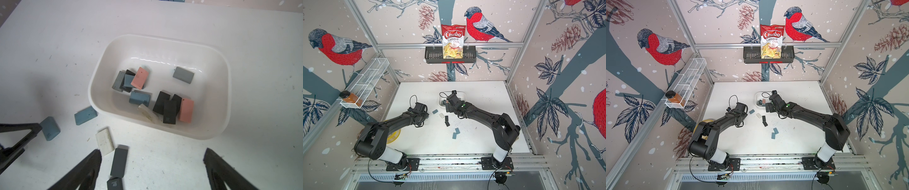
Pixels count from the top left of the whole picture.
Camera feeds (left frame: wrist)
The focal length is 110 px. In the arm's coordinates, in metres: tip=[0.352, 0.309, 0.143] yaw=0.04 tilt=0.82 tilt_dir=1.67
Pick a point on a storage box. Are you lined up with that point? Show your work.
Storage box: at (227, 92)
Spot straight below the gripper: (155, 144)
Offset right in the picture ≈ 0.122 m
Offset up in the picture ≈ 0.081 m
Picture right, in the arm's axes = (cos(yaw), sin(yaw)) = (cos(0.04), sin(0.04)) = (0.999, 0.040)
Picture up, in the arm's axes = (-sin(yaw), cos(yaw)) = (-0.040, 0.999)
Move = offset right * picture right + offset up * picture up = 0.122 * (0.999, 0.040) + 0.081 * (-0.040, 0.999) = (0.119, 0.086) m
Goal = tip + move = (0.352, 0.309) + (0.119, 0.086) = (0.471, 0.395) m
Length of the move = sqrt(0.119^2 + 0.086^2) = 0.147 m
Lined up (within 0.02 m)? 0.147 >= 0.02, so no
